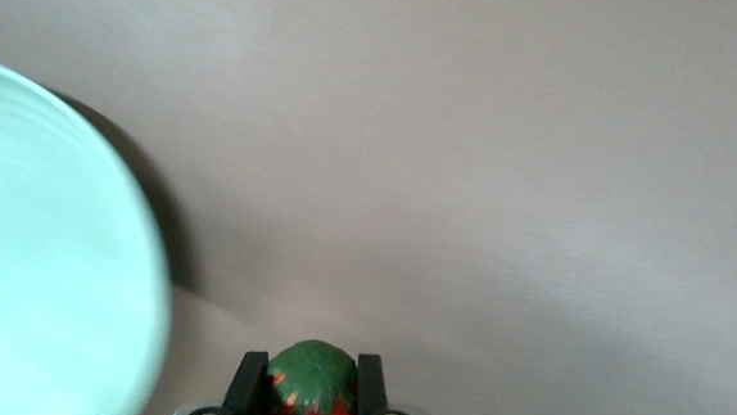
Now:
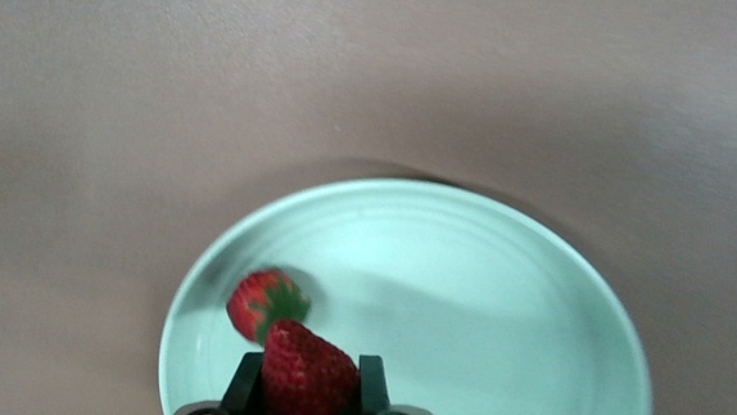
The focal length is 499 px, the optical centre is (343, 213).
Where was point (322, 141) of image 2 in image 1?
out of view
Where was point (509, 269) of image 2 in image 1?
[96, 186]
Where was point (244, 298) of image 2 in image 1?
out of view
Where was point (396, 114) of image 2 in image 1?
[36, 29]
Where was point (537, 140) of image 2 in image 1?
[146, 84]
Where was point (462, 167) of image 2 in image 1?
[82, 91]
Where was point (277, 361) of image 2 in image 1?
moved
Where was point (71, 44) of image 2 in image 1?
out of view
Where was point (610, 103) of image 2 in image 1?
[207, 69]
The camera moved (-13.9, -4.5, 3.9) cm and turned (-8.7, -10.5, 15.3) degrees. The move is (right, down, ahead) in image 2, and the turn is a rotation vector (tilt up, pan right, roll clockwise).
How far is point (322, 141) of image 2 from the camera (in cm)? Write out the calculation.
Same point in image 1: out of view, so can't triangulate
Depth ≈ 20.2 cm
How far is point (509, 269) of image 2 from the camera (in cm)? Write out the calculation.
Same point in image 1: (96, 186)
Lens distortion: small
With the camera's turn undone = (96, 186) rotated by (8.7, 10.5, -15.3) degrees = (191, 165)
Shift in x = 191 − 509 = -318 px
Pixels from centre = 191 − 343 = -152 px
Depth = (focal length × move right − pixels from centre × move ahead) / shift = (499 × (-13.9) − (-152) × 3.9) / (-318) = (-6936.1 − (-592.8)) / (-318) = -6343.3 / (-318) = 19.9 cm
